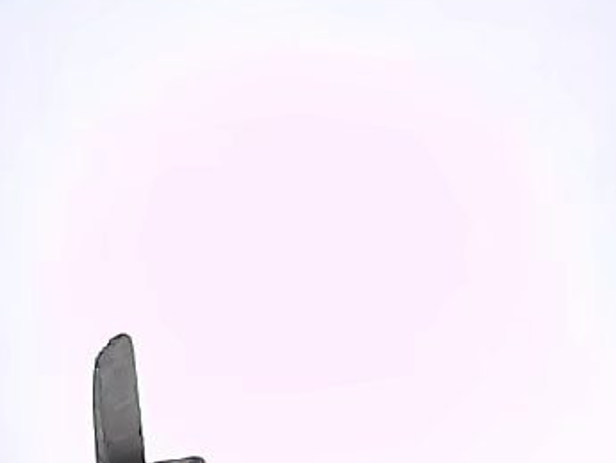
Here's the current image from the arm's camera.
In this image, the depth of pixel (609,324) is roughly 11.5 inches.
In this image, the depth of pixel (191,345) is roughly 11.7 inches.
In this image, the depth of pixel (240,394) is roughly 11.5 inches.
